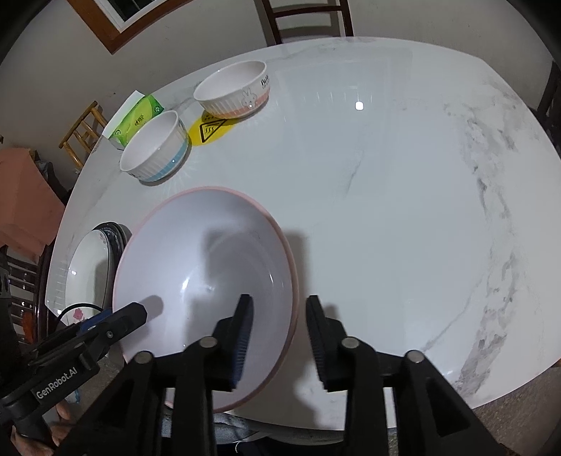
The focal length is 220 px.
Given the white marble-patterned table located at (x=389, y=208) and the spot at pixel (x=193, y=66), return the one closer to the camera.
white marble-patterned table located at (x=389, y=208)
From where the camera stands, is the spot at pixel (x=354, y=189) or the spot at pixel (x=389, y=274) closer?
spot at pixel (x=389, y=274)
How far does the wide pink-rimmed plate located at (x=210, y=266) lie from the point of view of this shot in inches? Number only.
7.5
What's the depth to the spot at pixel (x=408, y=81) in inches? Number only.
10.2
